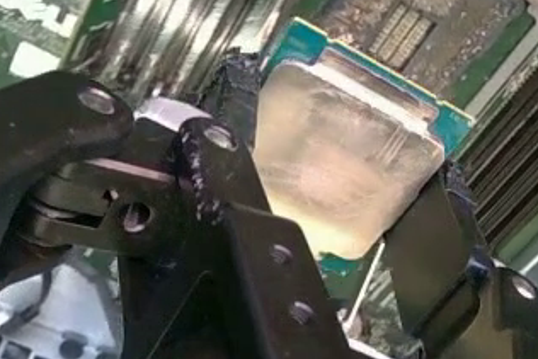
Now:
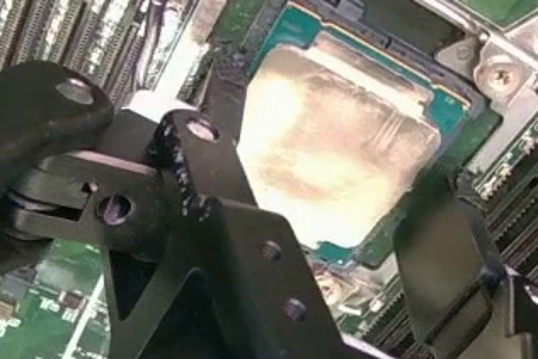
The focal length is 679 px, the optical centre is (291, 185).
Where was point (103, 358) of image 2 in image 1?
hidden
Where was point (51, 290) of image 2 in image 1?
hidden
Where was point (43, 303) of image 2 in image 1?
hidden
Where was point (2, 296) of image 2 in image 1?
hidden
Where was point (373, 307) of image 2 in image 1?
hidden
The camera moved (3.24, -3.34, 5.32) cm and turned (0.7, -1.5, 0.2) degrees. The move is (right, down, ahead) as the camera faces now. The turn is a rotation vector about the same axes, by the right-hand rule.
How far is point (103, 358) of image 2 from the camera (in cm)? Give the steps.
In image 1: hidden, so can't triangulate
Estimated depth ≈ 20.1 cm
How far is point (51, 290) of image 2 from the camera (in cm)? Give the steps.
In image 1: hidden, so can't triangulate
Estimated depth ≈ 18.5 cm
